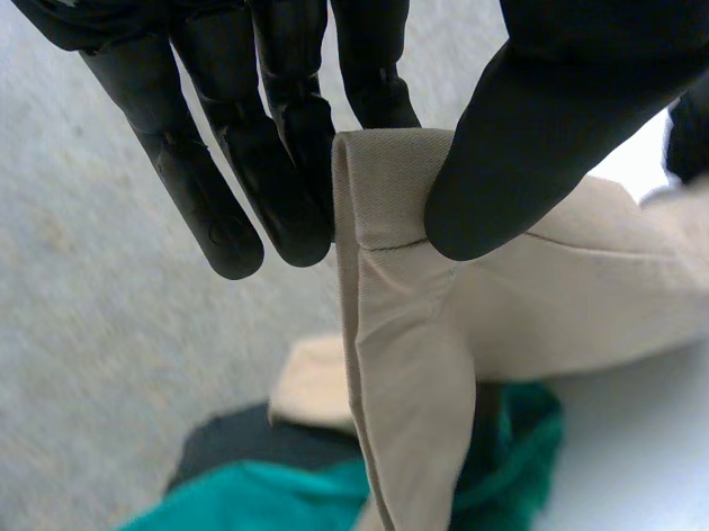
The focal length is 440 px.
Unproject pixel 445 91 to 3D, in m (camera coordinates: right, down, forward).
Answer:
(0.164, -0.316, 0.802)

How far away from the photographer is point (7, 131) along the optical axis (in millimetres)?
570

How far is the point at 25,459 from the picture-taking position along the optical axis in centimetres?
58.8

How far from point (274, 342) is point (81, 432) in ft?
0.95

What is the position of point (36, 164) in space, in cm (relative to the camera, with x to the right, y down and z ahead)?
(-42.0, -13.3, 58.0)

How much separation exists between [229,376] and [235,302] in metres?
0.11

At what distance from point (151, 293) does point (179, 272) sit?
0.05 m

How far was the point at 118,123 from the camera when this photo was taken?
606 millimetres

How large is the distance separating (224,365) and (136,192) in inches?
11.03

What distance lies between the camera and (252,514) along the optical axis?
1.133 ft

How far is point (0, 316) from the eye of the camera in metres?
0.57

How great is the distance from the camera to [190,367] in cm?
65.0

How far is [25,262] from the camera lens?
0.58 metres

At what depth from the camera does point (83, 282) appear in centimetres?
60.2

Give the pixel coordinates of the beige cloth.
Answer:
(382,204)
